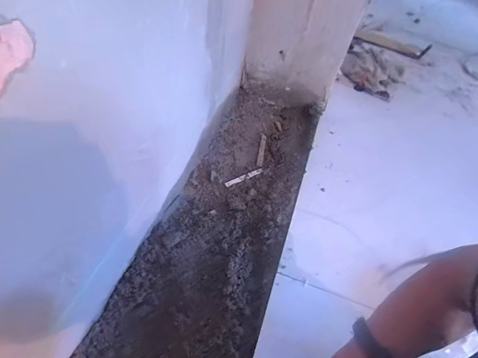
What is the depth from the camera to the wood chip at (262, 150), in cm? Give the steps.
Edges: (264, 134), (258, 167)
Real size across the line of sight ~ 10.0 cm
Size in the image = sqrt((264 - 258)**2 + (167 - 134)**2) = 34 px
Focal length ~ 310 px
Depth = focal length * real size / size in the image = 310 * 10.0 / 34 = 91.2 cm
